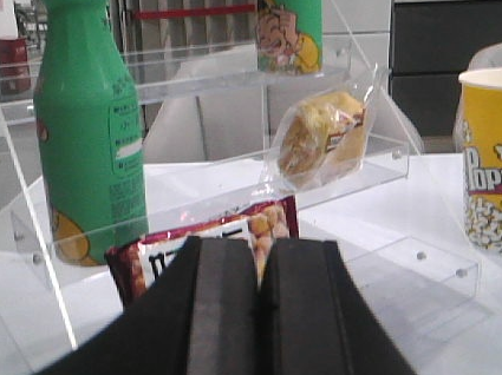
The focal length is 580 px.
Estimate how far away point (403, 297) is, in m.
0.531
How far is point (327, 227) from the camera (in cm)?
69.0
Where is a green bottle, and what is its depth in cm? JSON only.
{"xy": [86, 103], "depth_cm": 36.1}
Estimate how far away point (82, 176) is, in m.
0.371
